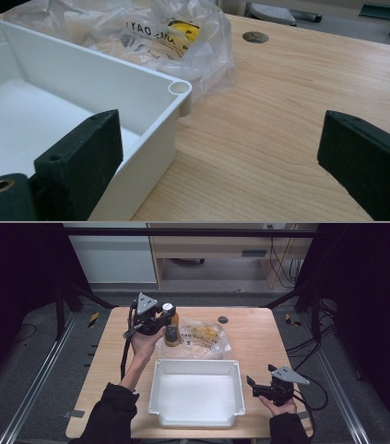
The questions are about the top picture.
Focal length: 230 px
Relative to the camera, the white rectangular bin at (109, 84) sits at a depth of 233 millimeters.
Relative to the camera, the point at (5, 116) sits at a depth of 269 millimeters.
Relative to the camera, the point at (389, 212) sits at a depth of 64 millimeters.
